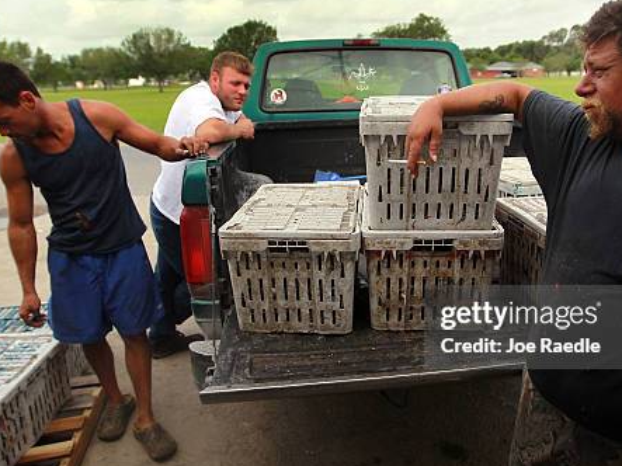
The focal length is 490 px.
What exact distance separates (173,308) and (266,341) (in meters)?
1.97

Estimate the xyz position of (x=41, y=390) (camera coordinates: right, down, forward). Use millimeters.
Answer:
(-1474, 867, 2832)

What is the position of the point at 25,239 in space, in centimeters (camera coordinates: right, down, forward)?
(-144, 3, 261)

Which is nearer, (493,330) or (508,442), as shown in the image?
(493,330)

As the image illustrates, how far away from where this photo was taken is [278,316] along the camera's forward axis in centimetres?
203

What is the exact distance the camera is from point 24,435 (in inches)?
105

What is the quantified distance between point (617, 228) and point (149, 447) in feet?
8.43

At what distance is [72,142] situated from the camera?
2418 mm

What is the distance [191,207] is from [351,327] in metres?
0.88

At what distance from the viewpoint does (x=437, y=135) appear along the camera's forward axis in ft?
5.37

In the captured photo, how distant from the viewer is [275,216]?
6.87ft

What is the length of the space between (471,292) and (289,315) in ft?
2.44

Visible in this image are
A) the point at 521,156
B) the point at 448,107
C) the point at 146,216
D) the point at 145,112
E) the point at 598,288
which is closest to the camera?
the point at 598,288

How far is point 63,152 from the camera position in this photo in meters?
2.41

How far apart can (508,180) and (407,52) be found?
1885 millimetres

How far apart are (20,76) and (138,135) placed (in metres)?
0.54

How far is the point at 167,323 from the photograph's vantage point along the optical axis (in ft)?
12.3

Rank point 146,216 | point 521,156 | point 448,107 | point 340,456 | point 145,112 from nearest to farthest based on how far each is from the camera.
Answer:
point 448,107 < point 340,456 < point 521,156 < point 146,216 < point 145,112

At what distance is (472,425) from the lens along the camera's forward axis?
9.30 ft

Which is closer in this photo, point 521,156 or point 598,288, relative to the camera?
point 598,288

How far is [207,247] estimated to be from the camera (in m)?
2.24

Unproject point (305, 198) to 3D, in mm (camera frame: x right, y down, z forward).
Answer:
(-25, -168, 2414)

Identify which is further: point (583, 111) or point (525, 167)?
point (525, 167)
